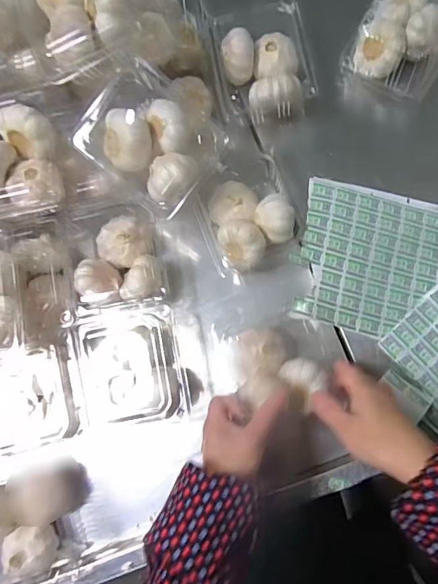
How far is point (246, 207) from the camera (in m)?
0.468
